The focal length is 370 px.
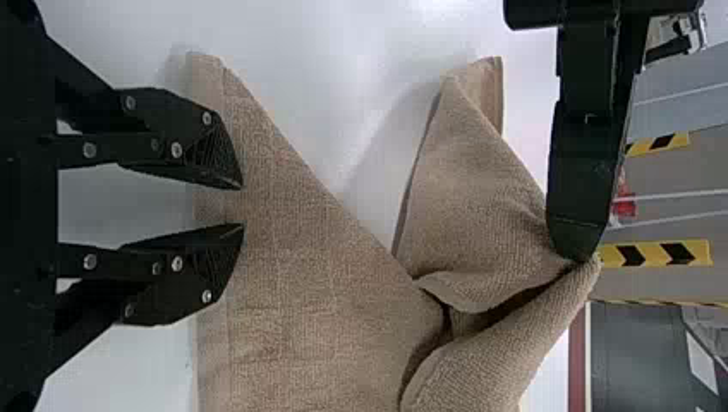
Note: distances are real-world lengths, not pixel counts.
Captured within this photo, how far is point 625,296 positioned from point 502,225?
269.5 cm

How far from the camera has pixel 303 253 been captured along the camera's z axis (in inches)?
8.19

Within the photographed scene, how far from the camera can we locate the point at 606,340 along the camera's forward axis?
292.9cm

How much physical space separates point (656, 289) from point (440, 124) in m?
2.494

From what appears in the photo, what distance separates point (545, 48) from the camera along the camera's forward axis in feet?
1.972

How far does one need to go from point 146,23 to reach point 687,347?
688.4 cm

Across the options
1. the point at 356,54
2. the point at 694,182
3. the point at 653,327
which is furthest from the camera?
the point at 653,327

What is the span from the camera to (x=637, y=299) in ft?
7.749

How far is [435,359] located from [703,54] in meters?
2.825

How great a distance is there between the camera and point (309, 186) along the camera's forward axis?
208 mm

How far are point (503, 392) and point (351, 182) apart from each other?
6.20 inches

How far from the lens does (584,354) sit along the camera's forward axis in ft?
8.425

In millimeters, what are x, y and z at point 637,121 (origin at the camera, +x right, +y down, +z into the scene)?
(1567, -488, 2157)

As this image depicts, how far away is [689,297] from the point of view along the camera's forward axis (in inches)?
84.30

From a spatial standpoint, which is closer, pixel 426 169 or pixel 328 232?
pixel 328 232

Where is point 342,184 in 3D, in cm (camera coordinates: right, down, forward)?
(-1.9, -1.4, 25.8)

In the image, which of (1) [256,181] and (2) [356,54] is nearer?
(1) [256,181]

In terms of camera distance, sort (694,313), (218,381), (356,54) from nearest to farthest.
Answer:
(218,381), (356,54), (694,313)

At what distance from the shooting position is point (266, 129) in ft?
0.648

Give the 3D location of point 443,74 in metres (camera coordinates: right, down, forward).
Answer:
(0.074, -0.130, 0.373)

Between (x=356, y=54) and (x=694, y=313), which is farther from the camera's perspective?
(x=694, y=313)

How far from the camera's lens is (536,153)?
20.37 inches

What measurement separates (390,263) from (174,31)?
174 mm
